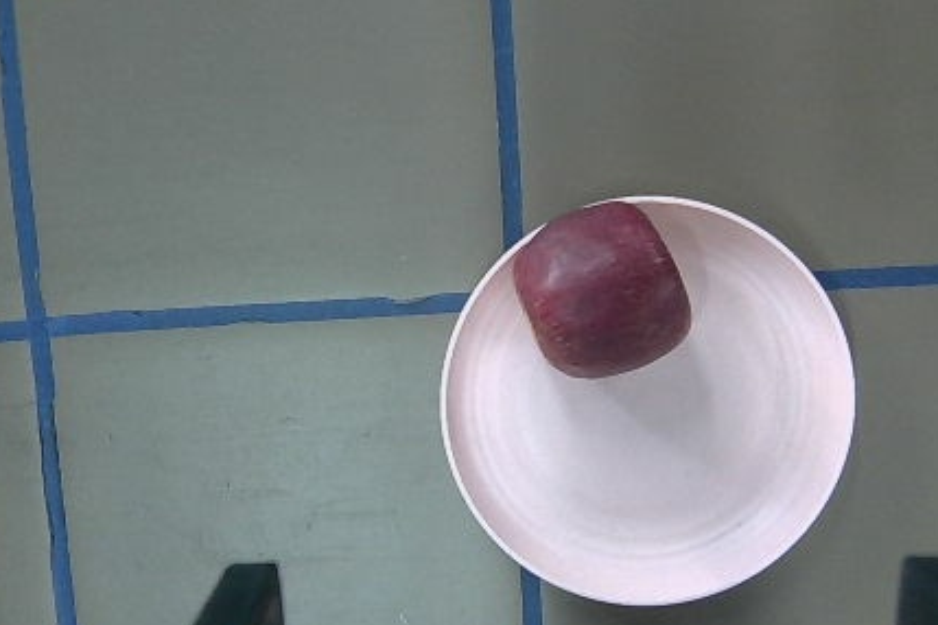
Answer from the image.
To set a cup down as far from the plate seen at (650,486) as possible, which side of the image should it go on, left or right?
left
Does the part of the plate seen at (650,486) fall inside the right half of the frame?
yes
